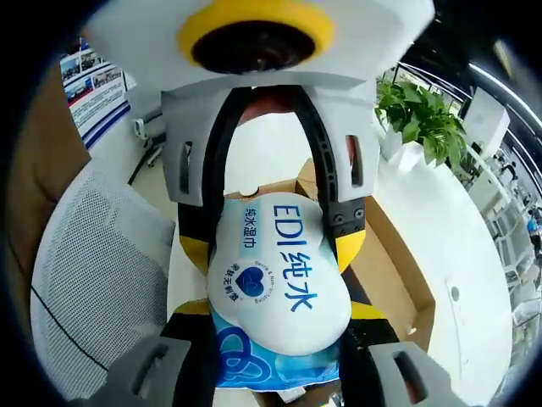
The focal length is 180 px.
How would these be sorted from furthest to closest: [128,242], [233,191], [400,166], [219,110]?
[400,166], [233,191], [128,242], [219,110]

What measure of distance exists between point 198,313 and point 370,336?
0.084 metres

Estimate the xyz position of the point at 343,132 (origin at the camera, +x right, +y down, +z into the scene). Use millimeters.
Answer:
(27, -36, 66)

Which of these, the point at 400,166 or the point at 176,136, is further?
the point at 400,166

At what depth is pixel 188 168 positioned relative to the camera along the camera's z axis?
0.245 feet

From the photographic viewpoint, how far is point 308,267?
8.4cm

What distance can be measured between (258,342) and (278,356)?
1.1 centimetres

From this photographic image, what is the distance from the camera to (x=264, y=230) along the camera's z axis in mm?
95

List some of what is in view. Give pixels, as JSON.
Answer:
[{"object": "potted plant", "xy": [423, 127]}, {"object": "mesh chair", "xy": [93, 281]}]

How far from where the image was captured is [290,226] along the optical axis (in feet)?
0.320

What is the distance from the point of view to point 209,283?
8.1 centimetres

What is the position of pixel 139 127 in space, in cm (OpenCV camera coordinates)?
(-133.8, -87.1, 114.5)

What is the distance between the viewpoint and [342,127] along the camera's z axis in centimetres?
6.5

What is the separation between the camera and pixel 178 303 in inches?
8.81

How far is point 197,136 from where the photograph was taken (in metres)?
0.066

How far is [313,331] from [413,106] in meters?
0.558

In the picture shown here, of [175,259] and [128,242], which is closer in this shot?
[128,242]

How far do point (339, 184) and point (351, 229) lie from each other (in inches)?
1.13
